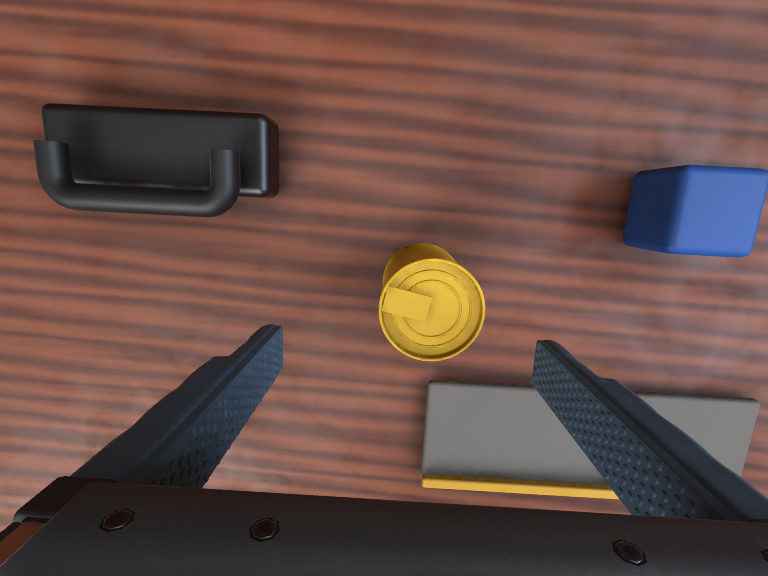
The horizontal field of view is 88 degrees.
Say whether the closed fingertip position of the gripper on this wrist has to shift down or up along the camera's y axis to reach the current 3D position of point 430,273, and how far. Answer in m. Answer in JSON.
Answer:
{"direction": "up", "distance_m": 0.042}

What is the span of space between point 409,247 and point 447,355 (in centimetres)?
8.9

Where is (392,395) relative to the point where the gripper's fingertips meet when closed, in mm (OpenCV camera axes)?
(-6, 48, 99)

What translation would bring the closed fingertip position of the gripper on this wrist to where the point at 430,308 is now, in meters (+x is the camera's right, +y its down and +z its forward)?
(0.012, -0.023, 0.005)

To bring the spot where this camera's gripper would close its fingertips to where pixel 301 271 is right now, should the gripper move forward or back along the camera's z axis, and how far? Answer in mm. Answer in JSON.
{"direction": "forward", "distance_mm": 80}

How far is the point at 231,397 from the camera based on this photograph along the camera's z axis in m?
0.139

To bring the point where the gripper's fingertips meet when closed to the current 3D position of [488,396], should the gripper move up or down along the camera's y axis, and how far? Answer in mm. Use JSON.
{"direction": "down", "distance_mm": 45}

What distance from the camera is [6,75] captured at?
263 millimetres

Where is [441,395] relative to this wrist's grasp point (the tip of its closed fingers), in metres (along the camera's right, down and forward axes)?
(0.030, 0.044, 0.085)

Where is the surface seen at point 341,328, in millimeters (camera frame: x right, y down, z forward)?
(-31, 30, 294)

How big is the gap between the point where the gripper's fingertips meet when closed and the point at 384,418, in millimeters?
123

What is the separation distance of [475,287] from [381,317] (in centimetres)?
5.1

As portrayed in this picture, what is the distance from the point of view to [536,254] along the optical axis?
279 mm

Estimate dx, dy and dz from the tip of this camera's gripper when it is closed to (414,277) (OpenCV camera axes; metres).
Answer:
(0.004, -0.040, 0.002)

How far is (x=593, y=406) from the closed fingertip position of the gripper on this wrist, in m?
0.089

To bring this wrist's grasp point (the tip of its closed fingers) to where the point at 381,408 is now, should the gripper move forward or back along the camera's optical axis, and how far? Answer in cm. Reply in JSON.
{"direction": "forward", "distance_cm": 10.1}

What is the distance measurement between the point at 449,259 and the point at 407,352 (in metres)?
0.056

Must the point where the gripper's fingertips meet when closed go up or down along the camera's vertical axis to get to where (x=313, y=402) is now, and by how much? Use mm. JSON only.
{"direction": "down", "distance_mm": 54}

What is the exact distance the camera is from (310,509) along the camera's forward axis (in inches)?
2.71

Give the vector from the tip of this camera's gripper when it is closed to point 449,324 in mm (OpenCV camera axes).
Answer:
(23, -15, 7)
